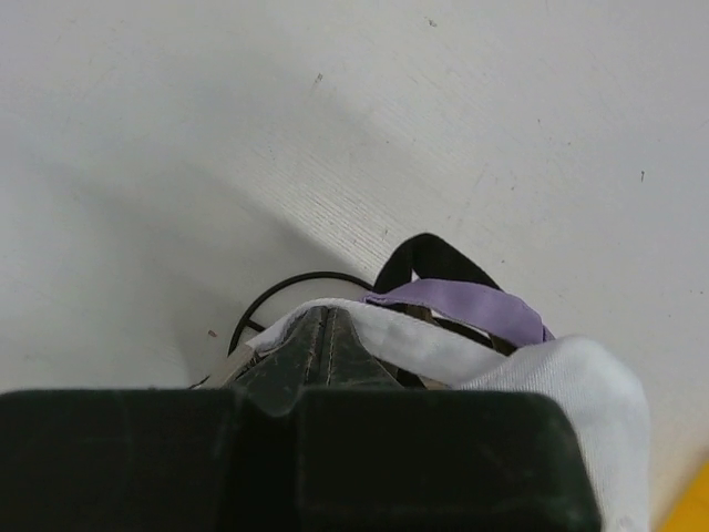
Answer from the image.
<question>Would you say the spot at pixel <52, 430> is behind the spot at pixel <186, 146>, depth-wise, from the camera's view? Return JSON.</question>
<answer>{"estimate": false}</answer>
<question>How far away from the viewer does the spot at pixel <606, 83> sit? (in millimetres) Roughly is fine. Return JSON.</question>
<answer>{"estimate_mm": 380}</answer>
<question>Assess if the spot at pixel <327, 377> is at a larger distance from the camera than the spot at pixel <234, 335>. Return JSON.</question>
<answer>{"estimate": false}</answer>
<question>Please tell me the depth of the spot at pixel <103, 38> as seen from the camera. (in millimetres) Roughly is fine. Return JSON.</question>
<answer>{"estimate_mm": 277}</answer>
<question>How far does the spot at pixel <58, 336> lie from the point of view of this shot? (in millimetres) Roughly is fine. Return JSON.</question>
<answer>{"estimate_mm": 297}</answer>
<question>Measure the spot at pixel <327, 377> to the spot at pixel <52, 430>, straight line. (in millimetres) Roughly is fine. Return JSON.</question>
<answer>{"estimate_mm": 59}</answer>
